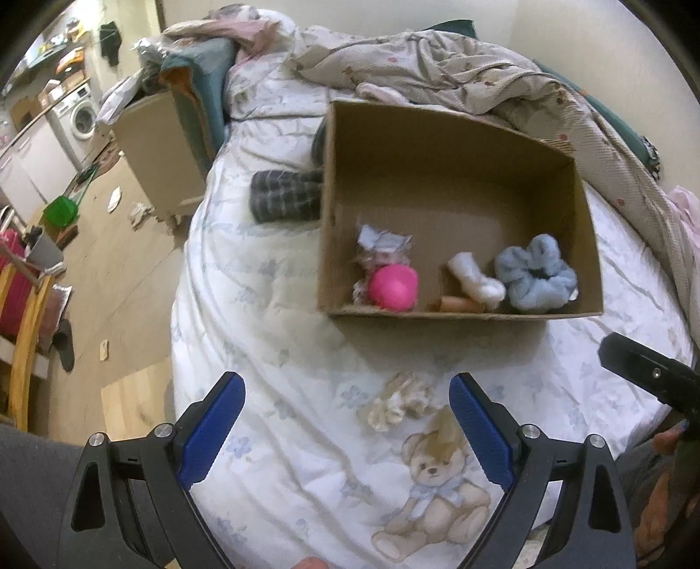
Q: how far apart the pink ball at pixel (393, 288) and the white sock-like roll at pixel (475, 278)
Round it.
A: Just about 9 centimetres.
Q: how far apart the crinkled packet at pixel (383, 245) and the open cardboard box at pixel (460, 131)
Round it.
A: Just about 14 centimetres.
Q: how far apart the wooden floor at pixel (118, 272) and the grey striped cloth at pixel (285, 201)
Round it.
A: Just about 106 centimetres.
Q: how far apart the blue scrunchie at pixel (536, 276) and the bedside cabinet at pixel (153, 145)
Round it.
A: Just about 96 centimetres.
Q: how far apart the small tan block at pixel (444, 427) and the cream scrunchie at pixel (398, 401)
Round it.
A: Just about 6 centimetres.
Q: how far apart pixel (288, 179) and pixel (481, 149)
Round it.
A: Just about 25 centimetres.
